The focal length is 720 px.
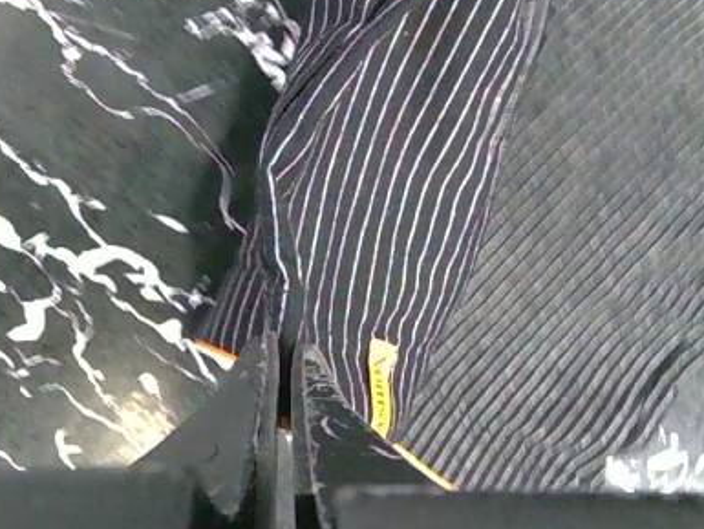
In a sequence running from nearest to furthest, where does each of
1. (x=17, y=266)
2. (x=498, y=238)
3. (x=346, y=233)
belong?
(x=346, y=233)
(x=17, y=266)
(x=498, y=238)

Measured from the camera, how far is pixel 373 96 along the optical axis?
149mm

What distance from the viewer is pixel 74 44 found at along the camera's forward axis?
0.249 metres

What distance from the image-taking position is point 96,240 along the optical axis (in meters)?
0.252

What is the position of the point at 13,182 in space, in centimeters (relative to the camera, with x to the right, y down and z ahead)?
(-12.1, -2.9, 24.6)

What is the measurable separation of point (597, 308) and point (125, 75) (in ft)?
0.663

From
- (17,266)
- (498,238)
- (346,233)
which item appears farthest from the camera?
(498,238)

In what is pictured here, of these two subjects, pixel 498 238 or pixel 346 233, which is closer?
pixel 346 233

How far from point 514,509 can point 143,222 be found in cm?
23.3

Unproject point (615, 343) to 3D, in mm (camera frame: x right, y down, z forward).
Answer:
(105, 32, 293)

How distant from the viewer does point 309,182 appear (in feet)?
0.478

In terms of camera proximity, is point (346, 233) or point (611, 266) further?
point (611, 266)

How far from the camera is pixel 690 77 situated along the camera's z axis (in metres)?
0.295

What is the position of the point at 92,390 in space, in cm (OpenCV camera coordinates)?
(-9.5, 4.6, 25.3)

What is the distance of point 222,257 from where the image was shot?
0.262 m

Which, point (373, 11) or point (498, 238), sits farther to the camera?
point (498, 238)

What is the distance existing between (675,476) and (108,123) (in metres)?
0.265

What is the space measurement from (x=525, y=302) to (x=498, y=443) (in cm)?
5.6

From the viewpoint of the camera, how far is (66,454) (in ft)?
0.827

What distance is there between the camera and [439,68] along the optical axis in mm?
153

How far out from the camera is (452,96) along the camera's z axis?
15.4 cm

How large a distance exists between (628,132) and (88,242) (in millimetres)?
213

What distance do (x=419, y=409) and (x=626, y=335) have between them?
90mm
